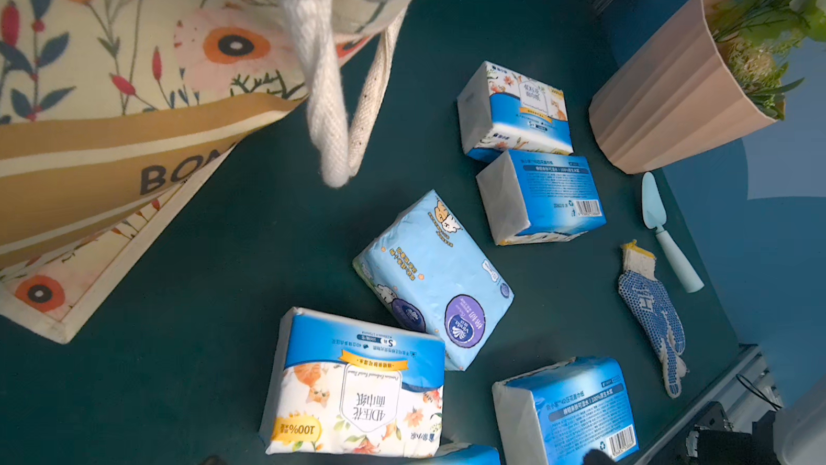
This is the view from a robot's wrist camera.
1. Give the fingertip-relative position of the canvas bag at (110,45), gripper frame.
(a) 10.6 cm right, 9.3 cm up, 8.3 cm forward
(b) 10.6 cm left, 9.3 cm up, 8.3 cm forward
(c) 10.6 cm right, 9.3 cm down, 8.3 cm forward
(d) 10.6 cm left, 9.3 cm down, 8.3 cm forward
b
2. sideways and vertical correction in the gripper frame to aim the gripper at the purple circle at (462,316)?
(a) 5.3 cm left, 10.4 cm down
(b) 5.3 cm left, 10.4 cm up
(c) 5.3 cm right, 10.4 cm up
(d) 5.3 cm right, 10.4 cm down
d
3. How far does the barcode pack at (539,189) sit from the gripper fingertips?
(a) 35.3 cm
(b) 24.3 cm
a
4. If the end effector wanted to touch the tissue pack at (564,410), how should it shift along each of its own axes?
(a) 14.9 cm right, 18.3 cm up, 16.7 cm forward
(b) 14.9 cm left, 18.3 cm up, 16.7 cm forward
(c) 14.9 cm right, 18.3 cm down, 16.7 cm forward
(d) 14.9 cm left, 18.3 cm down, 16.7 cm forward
c
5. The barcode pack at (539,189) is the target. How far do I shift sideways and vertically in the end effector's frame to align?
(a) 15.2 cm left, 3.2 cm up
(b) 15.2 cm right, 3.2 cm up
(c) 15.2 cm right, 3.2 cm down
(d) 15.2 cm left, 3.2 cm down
c
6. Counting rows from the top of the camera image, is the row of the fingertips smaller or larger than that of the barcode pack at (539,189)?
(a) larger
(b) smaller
a
